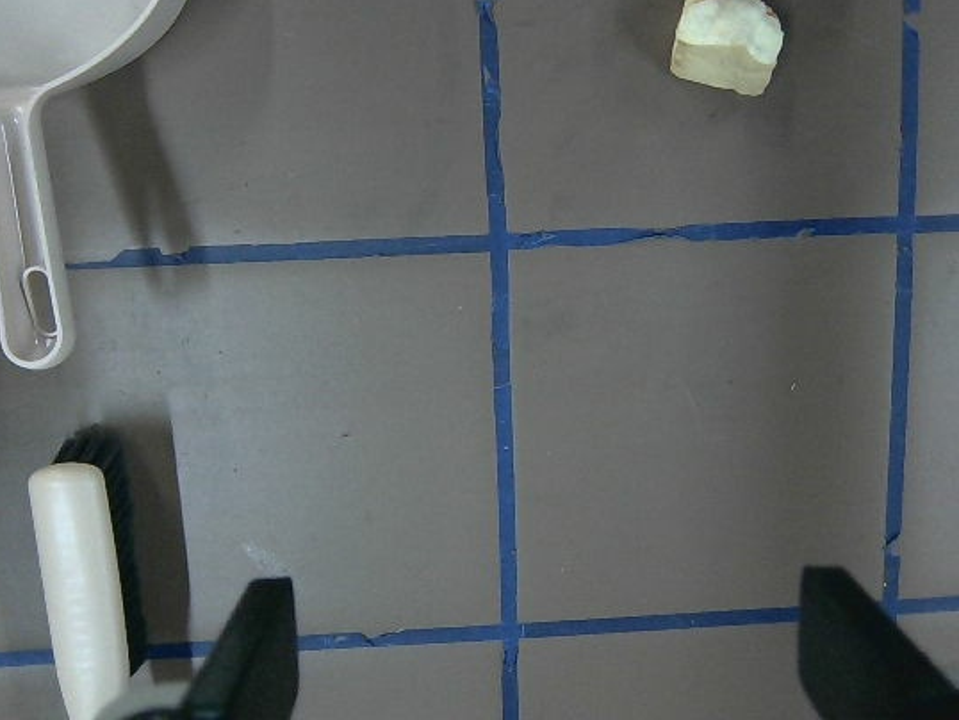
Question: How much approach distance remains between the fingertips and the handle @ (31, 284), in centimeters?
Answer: 24.1

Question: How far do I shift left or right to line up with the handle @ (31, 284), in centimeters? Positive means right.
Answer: -22.7

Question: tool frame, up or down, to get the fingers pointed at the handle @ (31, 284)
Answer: up

